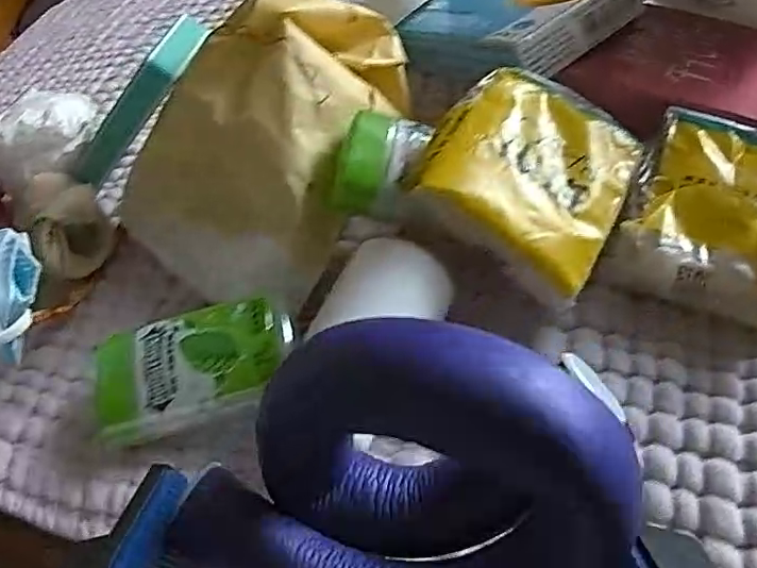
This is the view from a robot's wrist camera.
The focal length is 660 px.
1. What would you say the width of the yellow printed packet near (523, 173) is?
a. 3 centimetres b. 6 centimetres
b
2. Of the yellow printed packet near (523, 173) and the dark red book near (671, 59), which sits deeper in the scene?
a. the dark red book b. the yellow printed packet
a
